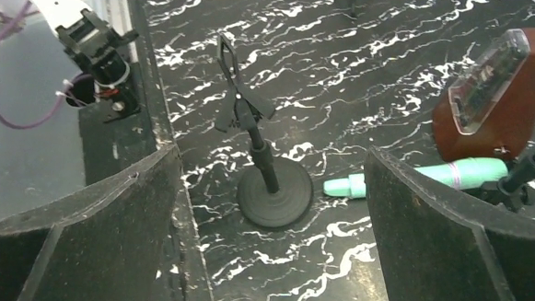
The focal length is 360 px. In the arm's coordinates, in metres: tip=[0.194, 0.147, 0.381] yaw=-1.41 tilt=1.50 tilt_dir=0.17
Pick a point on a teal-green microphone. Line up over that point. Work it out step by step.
Teal-green microphone: pixel (467, 173)
Spot straight below the gripper: (307, 299)
Gap right in the image: about 0.215 m
Gap up in the image: about 0.133 m
Image right, in the arm's axes = (cos(yaw), sin(yaw)) = (cos(-1.41), sin(-1.41)) = (0.160, -0.987)
Image up, in the arm's axes = (-sin(yaw), cos(yaw)) = (0.987, 0.160)
Move = gap right * image right + gap up * image up = 0.215 * (0.160, -0.987) + 0.133 * (0.987, 0.160) = (0.166, -0.191) m
New position = tip + move = (0.194, 0.147) + (0.166, -0.191) = (0.360, -0.044) m
Length of the move = sqrt(0.166^2 + (-0.191)^2) = 0.253 m
Already lined up (within 0.02 m)? 0.253 >= 0.02, so no
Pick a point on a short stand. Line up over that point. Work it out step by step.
Short stand: pixel (274, 191)
Spot straight below the gripper: (307, 299)
Gap right in the image: about -0.038 m
Gap up in the image: about 0.131 m
Image right, in the arm's axes = (cos(yaw), sin(yaw)) = (cos(-1.41), sin(-1.41)) = (0.160, -0.987)
Image up, in the arm's axes = (-sin(yaw), cos(yaw)) = (0.987, 0.160)
Move = gap right * image right + gap up * image up = -0.038 * (0.160, -0.987) + 0.131 * (0.987, 0.160) = (0.123, 0.058) m
New position = tip + move = (0.194, 0.147) + (0.123, 0.058) = (0.317, 0.205) m
Length of the move = sqrt(0.123^2 + 0.058^2) = 0.136 m
Already lined up (within 0.02 m)? 0.136 >= 0.02, so no
